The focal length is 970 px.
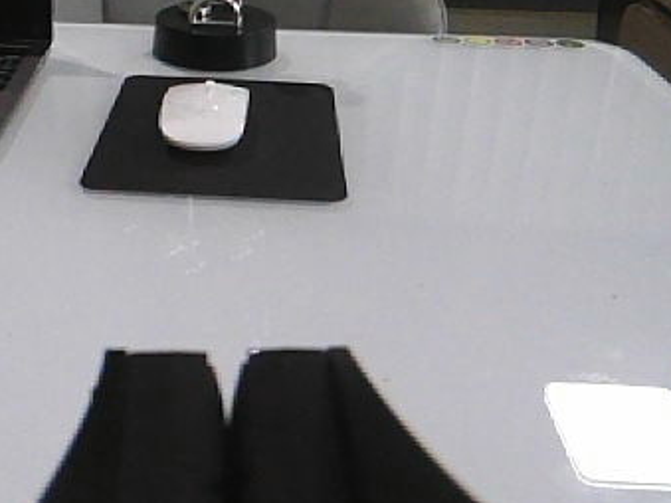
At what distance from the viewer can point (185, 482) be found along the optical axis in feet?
0.30

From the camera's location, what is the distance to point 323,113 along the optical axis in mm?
697

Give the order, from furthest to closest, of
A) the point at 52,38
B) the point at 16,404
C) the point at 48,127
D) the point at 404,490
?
the point at 52,38
the point at 48,127
the point at 16,404
the point at 404,490

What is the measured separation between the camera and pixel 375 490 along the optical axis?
91 millimetres

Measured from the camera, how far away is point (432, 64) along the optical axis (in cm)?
80.7

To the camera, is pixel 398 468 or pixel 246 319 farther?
pixel 246 319

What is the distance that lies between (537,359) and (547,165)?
0.727ft

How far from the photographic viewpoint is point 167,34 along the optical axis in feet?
2.53

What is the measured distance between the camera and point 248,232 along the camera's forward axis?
1.767 ft

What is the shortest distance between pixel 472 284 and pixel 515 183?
0.13m

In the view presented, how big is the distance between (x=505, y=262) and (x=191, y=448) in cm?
45.2

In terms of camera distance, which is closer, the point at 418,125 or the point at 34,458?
the point at 34,458

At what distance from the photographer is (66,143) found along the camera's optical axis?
24.35 inches

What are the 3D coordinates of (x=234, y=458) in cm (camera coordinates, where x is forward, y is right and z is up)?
(10.0, -1.0, -2.1)

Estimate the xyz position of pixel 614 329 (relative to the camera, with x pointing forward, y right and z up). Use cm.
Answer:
(49.1, 13.0, -3.6)

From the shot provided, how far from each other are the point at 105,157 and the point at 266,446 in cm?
52.6

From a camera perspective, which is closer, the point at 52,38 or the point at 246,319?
the point at 246,319

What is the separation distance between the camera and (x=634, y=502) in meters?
0.39

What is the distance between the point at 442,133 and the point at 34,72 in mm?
304

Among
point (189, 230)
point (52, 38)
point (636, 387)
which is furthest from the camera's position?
point (52, 38)

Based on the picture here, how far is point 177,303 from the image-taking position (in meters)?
0.47

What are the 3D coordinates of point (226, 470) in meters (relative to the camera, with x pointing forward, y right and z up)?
(0.097, -0.011, -0.021)

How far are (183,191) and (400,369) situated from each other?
0.19 metres
